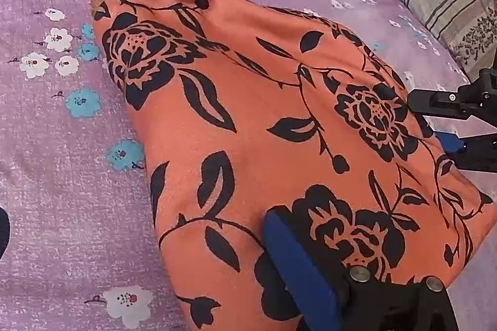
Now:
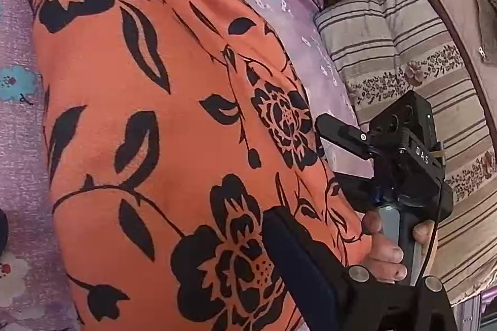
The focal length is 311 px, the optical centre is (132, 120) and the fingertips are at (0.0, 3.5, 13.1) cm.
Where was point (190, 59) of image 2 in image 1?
[252, 95]
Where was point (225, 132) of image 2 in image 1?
[302, 149]
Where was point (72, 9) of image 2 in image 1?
[145, 87]
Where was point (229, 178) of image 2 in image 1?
[313, 189]
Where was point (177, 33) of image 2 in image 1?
[237, 76]
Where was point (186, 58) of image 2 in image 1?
[247, 96]
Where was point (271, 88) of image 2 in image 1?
[354, 90]
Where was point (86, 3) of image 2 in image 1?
[153, 79]
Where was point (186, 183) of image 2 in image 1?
[264, 203]
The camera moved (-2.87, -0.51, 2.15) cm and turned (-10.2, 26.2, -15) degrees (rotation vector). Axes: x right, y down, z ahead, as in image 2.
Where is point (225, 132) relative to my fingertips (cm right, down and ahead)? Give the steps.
Match in image 1: (302, 149)
Lens distortion: too large to triangulate
Estimated depth ~ 12.9 cm
Right of the camera = (x - centre x) * depth / focal length = (225 - 132) * 12.9 / 311 = 3.9 cm
Down from the camera = (y - centre y) * depth / focal length = (132 - 120) * 12.9 / 311 = 0.5 cm
From the fingertips = (right, down, depth) - fingertips = (3.9, 0.5, 12.9) - (0.0, 3.5, 13.1) = (3.9, -3.0, -0.2) cm
Would closing now pinch that exact spot? no
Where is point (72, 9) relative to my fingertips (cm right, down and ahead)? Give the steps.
Match in image 1: (145, 87)
Lens distortion: small
With the camera's turn undone = (145, 87) rotated by (10.2, -26.2, 15) degrees = (12, 8)
Shift in x = 12 - 72 = -60 px
Pixels from centre = 12 - 132 = -120 px
Depth = (focal length * move right - pixels from centre * move ahead) / shift = (311 * (-2.87) - (-120) * 2.15) / (-60) = (-892.57 - (-258)) / (-60) = -634.57 / (-60) = 10.6 cm
Right of the camera ~ -2.2 cm
Down from the camera ~ -4.0 cm
From the fingertips = (right, down, depth) - fingertips = (-2.2, -4.0, 10.6) - (0.0, 3.5, 13.1) = (-2.2, -7.5, -2.5) cm
Would closing now pinch that exact spot? no
